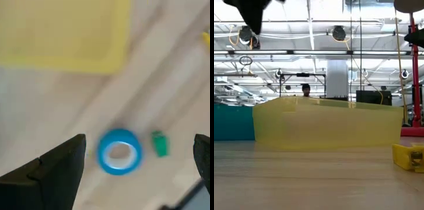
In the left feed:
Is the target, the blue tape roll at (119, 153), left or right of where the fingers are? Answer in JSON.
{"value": "left"}

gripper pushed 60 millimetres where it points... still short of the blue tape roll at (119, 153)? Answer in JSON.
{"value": true}

